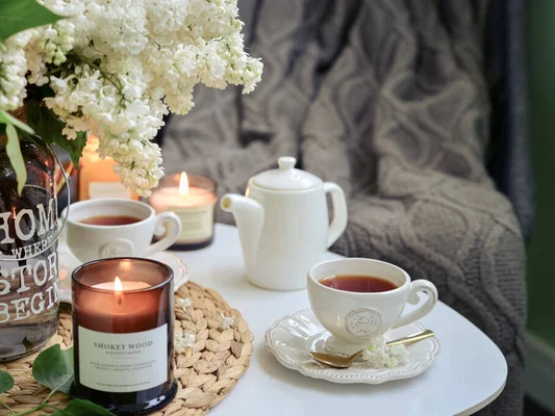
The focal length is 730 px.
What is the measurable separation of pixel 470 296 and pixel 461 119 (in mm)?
560

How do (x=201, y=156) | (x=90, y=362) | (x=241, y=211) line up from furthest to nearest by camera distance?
(x=201, y=156)
(x=241, y=211)
(x=90, y=362)

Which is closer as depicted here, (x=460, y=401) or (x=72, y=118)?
(x=72, y=118)

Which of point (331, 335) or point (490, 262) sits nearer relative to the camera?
point (331, 335)

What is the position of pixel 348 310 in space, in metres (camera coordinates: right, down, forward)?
(0.07, 0.10, 0.73)

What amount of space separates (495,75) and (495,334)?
77 centimetres

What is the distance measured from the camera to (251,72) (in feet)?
2.14

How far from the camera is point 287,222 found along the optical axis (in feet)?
3.13

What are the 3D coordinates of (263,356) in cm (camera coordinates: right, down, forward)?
(-1, 16, 78)

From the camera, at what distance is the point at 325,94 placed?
72.3 inches

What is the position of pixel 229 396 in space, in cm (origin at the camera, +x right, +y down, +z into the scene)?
(-5, 18, 70)

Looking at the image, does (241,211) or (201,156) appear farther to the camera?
(201,156)

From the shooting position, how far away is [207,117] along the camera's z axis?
1.83 m

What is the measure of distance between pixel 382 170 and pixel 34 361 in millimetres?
1163

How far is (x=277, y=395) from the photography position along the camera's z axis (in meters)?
0.71

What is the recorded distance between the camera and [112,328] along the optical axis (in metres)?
0.61

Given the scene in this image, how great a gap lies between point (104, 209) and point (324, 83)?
1012 mm

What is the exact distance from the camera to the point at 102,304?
616mm

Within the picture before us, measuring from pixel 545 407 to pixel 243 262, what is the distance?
1.12m

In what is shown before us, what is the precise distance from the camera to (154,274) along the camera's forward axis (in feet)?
2.23

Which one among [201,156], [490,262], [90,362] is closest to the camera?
[90,362]

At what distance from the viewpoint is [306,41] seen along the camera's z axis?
75.2 inches

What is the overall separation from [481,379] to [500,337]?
0.58 metres
